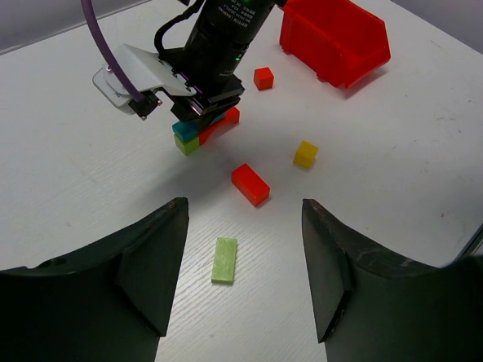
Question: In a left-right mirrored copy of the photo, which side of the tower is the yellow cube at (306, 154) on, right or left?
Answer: left

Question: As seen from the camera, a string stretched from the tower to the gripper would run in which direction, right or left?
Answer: right

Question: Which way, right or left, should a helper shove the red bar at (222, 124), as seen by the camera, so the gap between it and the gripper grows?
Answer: left

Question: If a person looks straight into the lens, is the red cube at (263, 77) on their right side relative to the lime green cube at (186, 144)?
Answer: no

